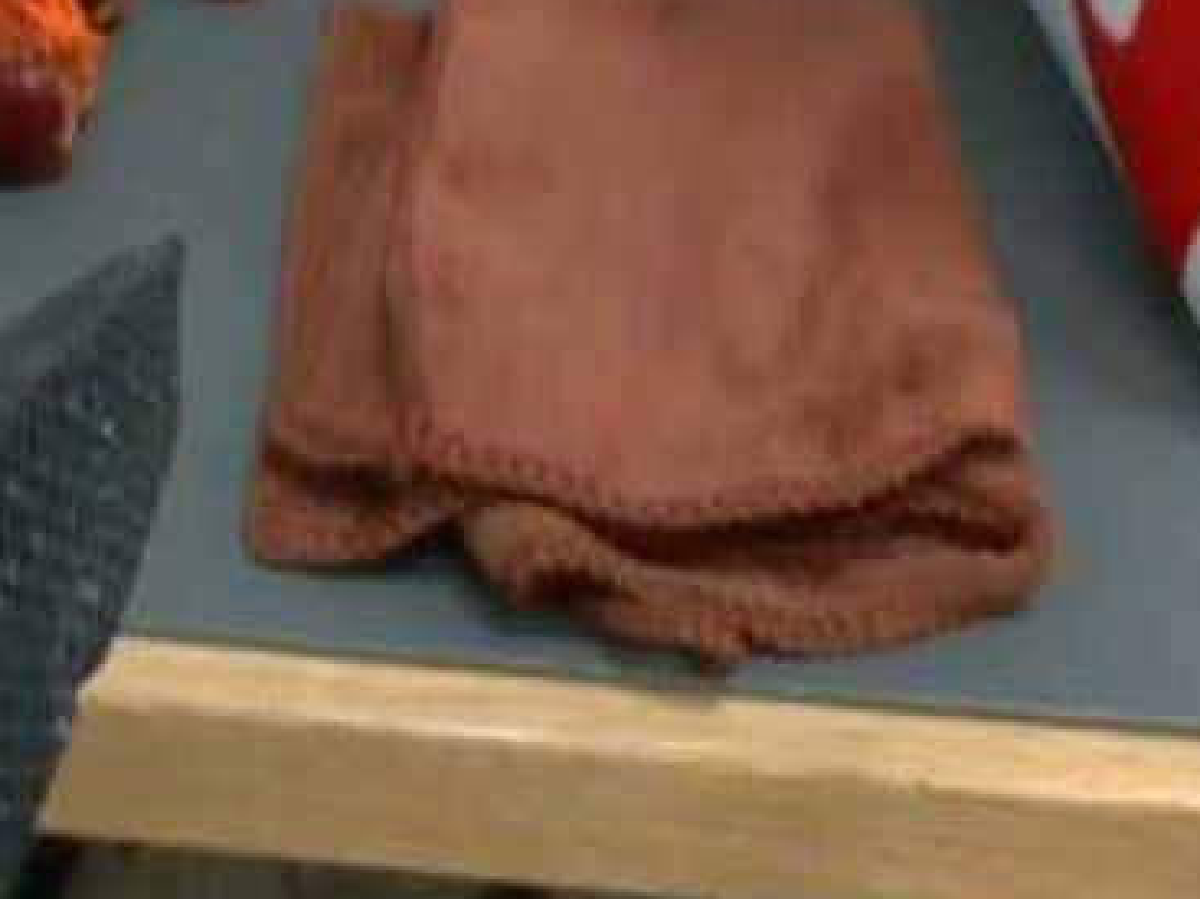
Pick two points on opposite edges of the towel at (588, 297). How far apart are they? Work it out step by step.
Actual span ~ 16.0 cm
Endpoints: (285, 254), (1017, 358)
Span in pixels = sqrt((1017 - 285)**2 + (358 - 254)**2) = 739 px
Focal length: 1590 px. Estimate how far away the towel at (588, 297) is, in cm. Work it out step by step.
Depth = focal length * actual span / span in pixels = 1590 * 16.0 / 739 = 34.4 cm
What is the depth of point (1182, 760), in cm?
29.7
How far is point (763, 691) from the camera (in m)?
0.293
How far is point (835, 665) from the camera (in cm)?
29.8
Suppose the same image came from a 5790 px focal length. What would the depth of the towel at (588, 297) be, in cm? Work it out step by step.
Depth = focal length * actual span / span in pixels = 5790 * 16.0 / 739 = 125.4 cm
